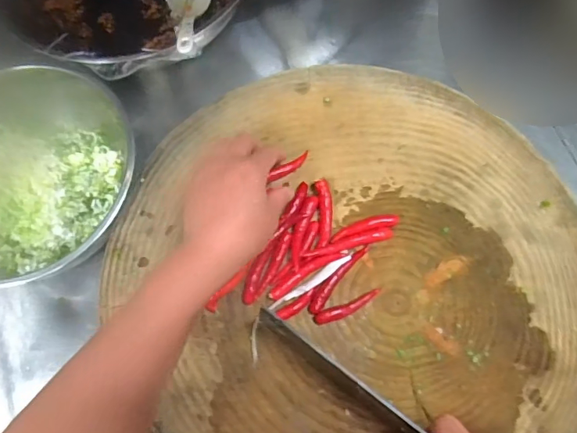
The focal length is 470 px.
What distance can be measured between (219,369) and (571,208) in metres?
0.365

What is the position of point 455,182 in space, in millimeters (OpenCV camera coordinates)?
(166, -35, 477)

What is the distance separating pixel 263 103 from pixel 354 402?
0.307 m

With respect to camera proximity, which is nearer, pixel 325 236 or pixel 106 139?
pixel 325 236

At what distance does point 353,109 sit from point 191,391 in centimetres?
32.3

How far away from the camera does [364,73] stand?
1.664 ft

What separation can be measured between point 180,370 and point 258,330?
3.07 inches

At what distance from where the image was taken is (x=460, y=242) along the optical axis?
18.15 inches

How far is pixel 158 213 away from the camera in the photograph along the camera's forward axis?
18.09 inches

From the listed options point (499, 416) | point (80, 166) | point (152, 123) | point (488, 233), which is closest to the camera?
point (499, 416)

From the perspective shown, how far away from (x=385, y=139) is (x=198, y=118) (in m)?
0.200

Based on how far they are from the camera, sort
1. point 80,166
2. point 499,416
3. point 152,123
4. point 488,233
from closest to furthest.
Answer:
point 499,416 < point 488,233 < point 80,166 < point 152,123

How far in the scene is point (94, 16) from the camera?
61.9 cm

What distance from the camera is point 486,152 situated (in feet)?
1.591

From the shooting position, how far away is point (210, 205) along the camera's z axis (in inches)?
14.30

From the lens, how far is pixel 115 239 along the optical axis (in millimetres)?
445

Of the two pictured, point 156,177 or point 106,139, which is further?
point 106,139

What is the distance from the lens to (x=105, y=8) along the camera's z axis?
2.053 feet

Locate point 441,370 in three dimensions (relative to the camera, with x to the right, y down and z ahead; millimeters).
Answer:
(134, 135, 427)

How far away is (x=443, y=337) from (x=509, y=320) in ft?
0.202

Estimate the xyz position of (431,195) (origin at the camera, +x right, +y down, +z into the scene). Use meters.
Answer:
(0.141, -0.022, 0.474)

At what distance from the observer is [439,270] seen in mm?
451

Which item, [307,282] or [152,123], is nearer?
[307,282]
